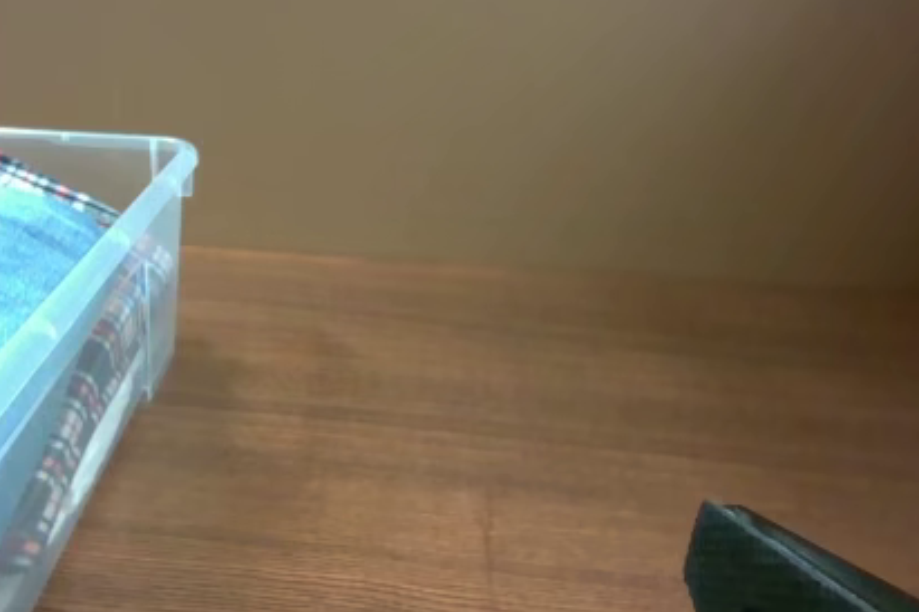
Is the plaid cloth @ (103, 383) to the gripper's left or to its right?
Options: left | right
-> left
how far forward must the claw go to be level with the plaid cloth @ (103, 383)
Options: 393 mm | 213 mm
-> 213 mm
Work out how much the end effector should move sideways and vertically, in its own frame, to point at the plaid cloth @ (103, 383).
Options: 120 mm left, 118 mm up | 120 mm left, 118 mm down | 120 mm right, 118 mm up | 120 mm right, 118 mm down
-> 120 mm left, 118 mm down
